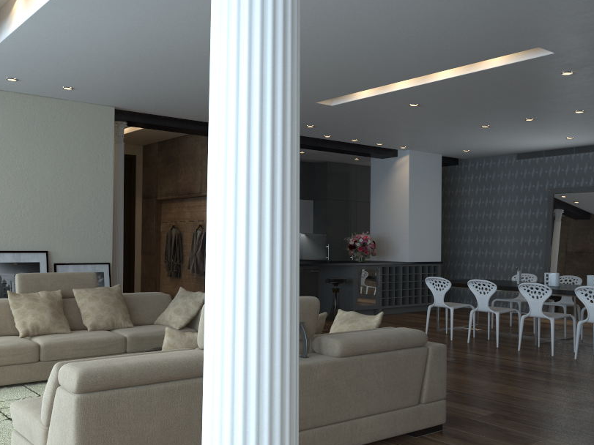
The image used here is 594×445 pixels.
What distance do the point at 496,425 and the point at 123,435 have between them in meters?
2.74

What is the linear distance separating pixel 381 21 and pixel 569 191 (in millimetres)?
7577

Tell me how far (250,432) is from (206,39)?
16.1 feet

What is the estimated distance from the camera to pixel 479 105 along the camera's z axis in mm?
8088

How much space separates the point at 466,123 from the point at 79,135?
17.2 ft

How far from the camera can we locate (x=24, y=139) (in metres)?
7.69

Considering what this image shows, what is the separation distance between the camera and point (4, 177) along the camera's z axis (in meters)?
7.53

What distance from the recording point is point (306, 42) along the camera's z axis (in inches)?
222

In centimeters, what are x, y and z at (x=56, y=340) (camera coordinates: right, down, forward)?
(-213, 105, 574)

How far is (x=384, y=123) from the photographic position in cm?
933

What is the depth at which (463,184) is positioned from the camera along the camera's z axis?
13179 millimetres

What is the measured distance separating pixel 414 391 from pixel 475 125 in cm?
606

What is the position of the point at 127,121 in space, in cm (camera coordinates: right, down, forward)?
(-229, -138, 883)

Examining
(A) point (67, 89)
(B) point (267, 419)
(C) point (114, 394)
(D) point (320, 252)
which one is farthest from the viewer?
(D) point (320, 252)

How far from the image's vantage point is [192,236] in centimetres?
1030

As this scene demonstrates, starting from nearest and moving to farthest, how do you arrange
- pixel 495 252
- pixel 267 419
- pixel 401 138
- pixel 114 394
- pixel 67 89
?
1. pixel 267 419
2. pixel 114 394
3. pixel 67 89
4. pixel 401 138
5. pixel 495 252

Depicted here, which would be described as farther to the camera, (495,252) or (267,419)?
(495,252)

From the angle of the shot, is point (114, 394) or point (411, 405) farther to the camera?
point (411, 405)

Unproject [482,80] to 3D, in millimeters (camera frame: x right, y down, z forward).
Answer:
(1952, -1492, 6863)

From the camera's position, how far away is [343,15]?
4.94 meters

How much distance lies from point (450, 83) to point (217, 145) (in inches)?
247

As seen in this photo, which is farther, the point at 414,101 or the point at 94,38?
the point at 414,101

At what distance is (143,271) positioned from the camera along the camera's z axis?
38.2 ft
